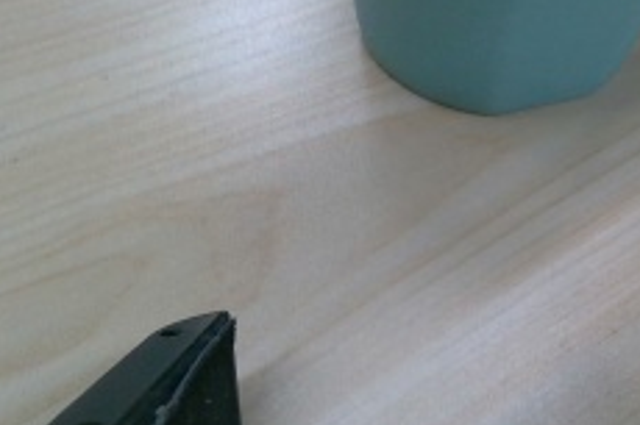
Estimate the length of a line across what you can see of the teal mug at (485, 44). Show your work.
Real span ≈ 6.2 cm
Edges: (365, 44), (633, 44)
Span in pixels = 633 − 365 = 268 px
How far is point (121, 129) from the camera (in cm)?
13.7
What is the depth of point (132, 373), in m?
0.072
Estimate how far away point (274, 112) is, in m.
0.141
